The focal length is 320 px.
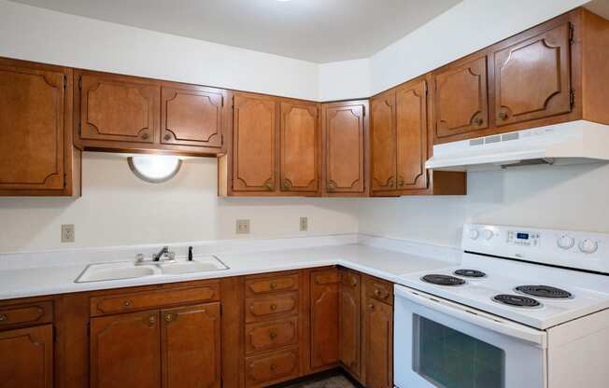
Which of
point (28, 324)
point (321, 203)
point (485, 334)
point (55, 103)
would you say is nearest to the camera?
point (485, 334)

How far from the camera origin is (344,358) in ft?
7.57

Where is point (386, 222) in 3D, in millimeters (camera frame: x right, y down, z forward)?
(704, 245, 2783)

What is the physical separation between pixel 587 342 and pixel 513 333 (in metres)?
0.36

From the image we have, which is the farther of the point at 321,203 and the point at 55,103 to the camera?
the point at 321,203

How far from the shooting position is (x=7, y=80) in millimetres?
1807

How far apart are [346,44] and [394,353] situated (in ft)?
6.90

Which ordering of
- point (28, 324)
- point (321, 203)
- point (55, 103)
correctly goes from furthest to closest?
point (321, 203) > point (55, 103) > point (28, 324)

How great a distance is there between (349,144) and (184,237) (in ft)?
4.85

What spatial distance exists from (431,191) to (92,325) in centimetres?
206

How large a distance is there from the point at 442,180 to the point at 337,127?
98 centimetres

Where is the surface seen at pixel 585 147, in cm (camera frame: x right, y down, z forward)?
(114, -19, 132)

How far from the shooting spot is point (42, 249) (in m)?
2.07

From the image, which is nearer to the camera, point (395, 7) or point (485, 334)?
point (485, 334)

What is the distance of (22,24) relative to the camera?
1.87 meters

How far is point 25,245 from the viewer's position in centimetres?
204

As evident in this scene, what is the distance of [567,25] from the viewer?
1.38 meters

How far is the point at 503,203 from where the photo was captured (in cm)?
187

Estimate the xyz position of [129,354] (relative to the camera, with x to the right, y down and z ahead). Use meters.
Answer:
(-0.97, 0.89, 1.78)

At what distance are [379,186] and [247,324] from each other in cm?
135

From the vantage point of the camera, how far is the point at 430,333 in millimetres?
1623

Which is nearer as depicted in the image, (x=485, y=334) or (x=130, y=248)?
(x=485, y=334)

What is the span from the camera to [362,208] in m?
3.06
